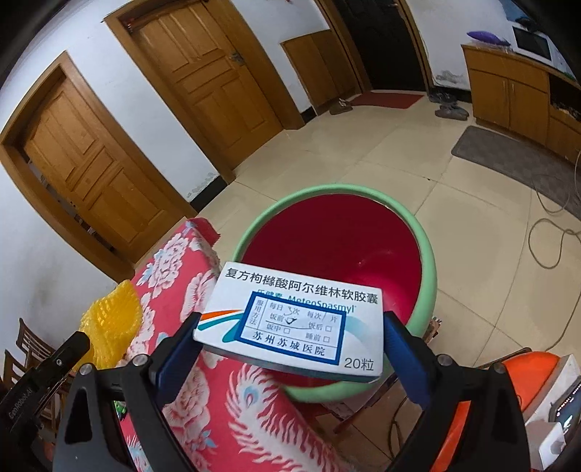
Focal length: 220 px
1. Is the white medicine box near (294, 319) at less than 20 centimeters from the camera? (yes/no)
Yes
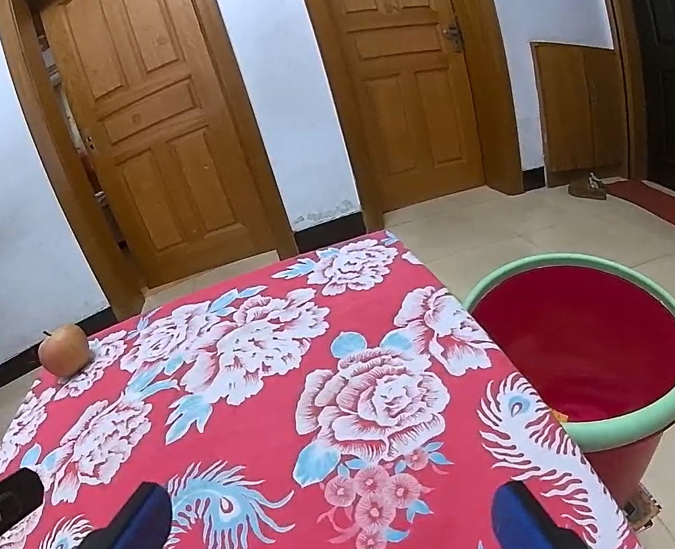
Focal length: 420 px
2. Is the red bin near (592, 348) at less than 20 centimeters from the camera? (yes/no)
No
